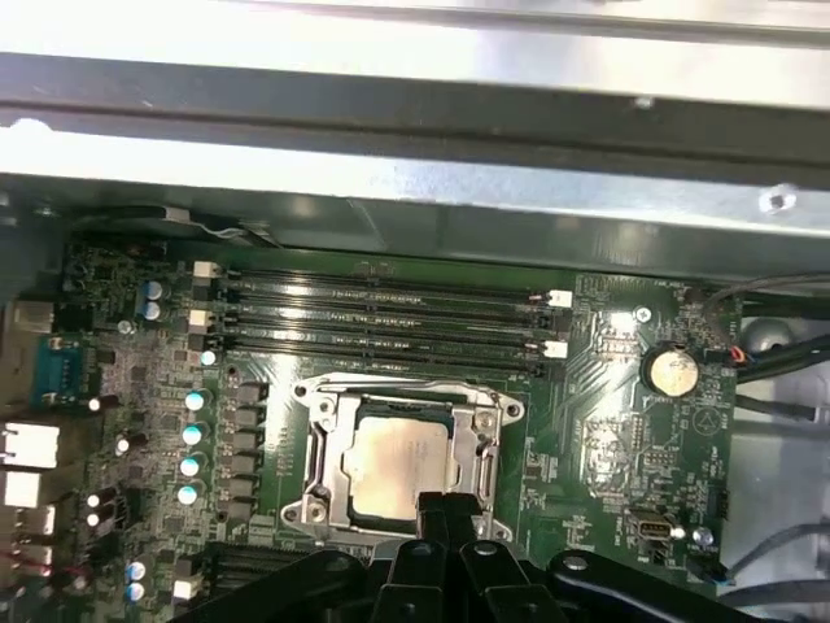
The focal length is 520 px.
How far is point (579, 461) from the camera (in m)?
0.23
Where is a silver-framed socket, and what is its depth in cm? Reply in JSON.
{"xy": [324, 443], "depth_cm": 22.6}
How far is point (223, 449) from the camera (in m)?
0.23
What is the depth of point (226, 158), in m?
0.08
